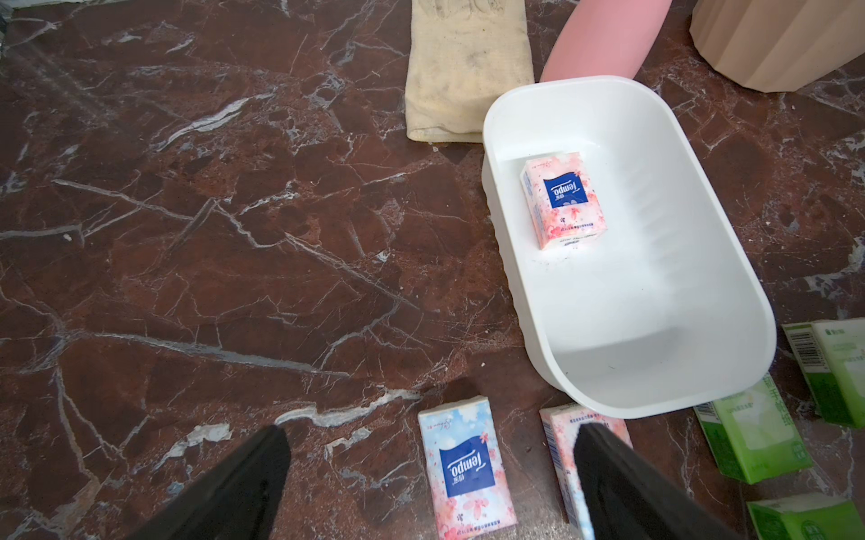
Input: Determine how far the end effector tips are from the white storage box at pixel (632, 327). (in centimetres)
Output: 24.1 cm
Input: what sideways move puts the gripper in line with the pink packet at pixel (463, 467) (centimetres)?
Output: right by 2.2 cm
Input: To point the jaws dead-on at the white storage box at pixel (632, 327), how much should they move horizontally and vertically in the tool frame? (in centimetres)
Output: right by 17.4 cm; down by 7.2 cm
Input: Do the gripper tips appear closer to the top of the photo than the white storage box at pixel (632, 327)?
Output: no
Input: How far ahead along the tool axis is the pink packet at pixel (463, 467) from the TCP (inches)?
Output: 2.4 in
